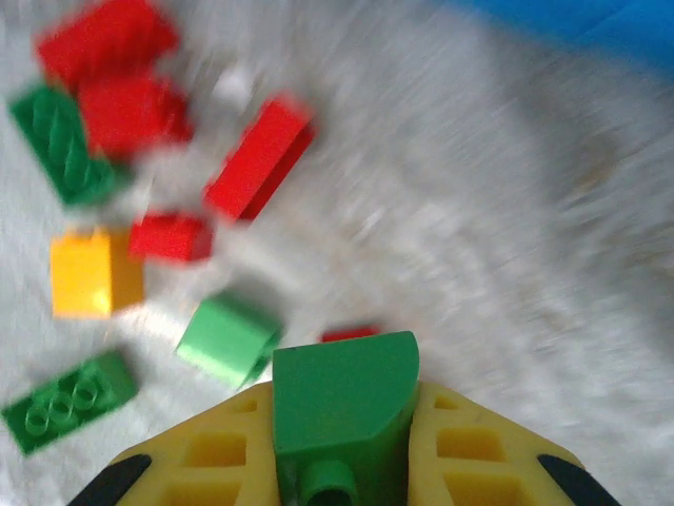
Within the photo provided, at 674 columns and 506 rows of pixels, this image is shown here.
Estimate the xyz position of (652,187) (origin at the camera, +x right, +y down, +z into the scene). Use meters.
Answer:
(0.165, -0.035, 0.214)

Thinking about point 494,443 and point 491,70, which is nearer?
point 494,443

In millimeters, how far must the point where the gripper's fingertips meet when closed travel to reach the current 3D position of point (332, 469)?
30

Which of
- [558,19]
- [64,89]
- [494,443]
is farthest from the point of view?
[64,89]

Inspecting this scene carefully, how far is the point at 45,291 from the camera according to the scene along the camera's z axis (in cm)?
24.0

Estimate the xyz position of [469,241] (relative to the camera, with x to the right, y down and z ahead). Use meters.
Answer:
(0.071, -0.006, 0.222)

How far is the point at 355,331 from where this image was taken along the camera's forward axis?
0.229 m

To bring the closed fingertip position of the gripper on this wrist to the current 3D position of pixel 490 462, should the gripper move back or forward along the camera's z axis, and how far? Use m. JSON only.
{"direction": "back", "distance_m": 0.033}

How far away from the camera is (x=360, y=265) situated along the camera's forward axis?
0.227 meters

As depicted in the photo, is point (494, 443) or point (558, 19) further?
point (558, 19)

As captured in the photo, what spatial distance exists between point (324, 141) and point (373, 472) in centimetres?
18.3

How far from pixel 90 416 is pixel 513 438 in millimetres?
238

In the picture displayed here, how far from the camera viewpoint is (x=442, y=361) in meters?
0.228

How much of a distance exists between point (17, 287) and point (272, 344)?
0.160 m

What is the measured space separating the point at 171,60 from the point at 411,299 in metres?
0.187

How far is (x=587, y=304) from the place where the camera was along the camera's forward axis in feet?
0.724

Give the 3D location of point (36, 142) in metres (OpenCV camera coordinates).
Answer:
(-0.157, -0.057, 0.211)

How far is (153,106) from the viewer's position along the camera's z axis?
19.7 cm

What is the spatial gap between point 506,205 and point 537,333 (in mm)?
72

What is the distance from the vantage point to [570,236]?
219 mm

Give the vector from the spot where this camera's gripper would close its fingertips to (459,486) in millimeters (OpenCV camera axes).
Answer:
(16, -2, -35)

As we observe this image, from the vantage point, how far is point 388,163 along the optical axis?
22.2 cm

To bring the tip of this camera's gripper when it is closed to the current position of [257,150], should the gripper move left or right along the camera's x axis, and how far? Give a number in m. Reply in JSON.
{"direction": "left", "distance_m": 0.039}

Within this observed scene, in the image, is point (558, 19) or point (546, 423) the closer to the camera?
point (558, 19)

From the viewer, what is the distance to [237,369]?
0.664 ft

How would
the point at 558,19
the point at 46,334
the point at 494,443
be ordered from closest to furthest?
the point at 494,443 → the point at 558,19 → the point at 46,334

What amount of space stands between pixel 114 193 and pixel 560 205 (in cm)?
24.3
